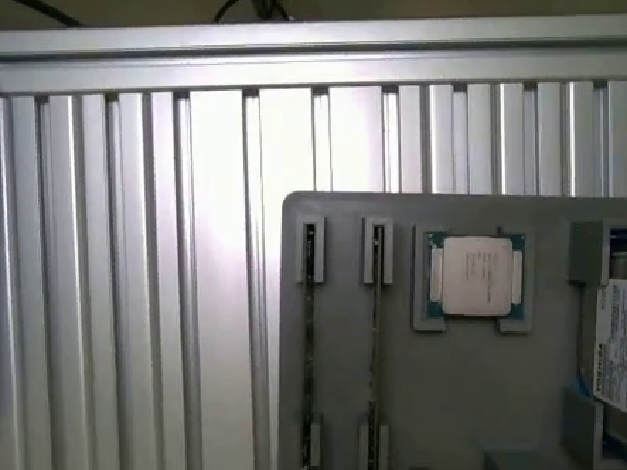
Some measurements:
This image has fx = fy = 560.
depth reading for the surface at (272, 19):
66.7cm
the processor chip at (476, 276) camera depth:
29.5cm
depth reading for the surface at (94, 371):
31.6cm
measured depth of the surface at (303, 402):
30.1cm
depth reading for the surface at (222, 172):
32.1cm
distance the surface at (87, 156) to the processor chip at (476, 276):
22.7cm
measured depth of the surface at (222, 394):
31.6cm
